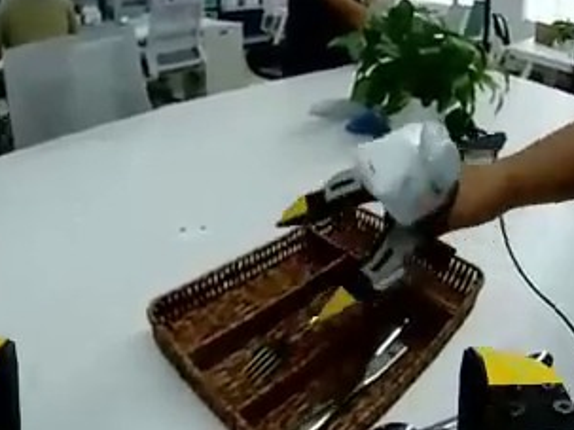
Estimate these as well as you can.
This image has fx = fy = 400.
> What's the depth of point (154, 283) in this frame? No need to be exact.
Estimated at 0.52 m.
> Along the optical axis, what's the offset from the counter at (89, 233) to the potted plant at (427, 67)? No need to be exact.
Looks like 0.16 m.
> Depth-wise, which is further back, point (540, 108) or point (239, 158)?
Point (540, 108) is more distant.
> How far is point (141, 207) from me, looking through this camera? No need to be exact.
It's 0.67 m away.
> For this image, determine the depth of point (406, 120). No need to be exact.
I'd say 0.91 m.
